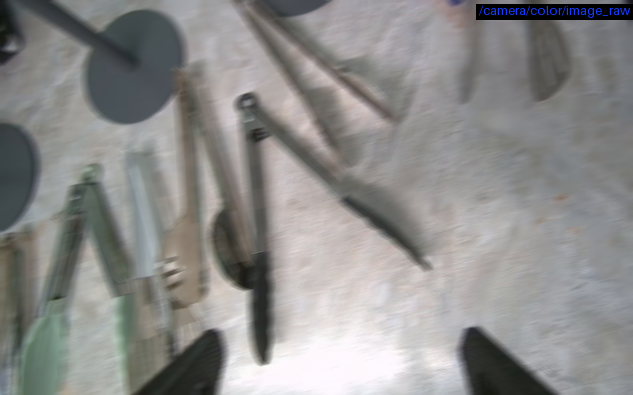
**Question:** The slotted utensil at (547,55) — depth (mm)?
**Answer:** approx. 224 millimetres

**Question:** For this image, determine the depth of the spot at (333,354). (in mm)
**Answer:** approx. 241 millimetres

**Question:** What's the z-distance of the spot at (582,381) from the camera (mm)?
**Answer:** approx. 191 millimetres

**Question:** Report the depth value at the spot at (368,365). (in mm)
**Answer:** approx. 232 millimetres

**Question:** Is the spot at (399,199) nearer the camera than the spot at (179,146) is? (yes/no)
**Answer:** yes

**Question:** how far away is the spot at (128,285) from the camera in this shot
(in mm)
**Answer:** approx. 296 millimetres

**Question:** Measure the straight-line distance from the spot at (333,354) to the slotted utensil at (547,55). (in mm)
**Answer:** approx. 337 millimetres

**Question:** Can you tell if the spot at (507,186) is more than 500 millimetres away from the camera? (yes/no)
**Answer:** no

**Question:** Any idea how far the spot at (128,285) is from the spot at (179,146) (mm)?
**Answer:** approx. 155 millimetres

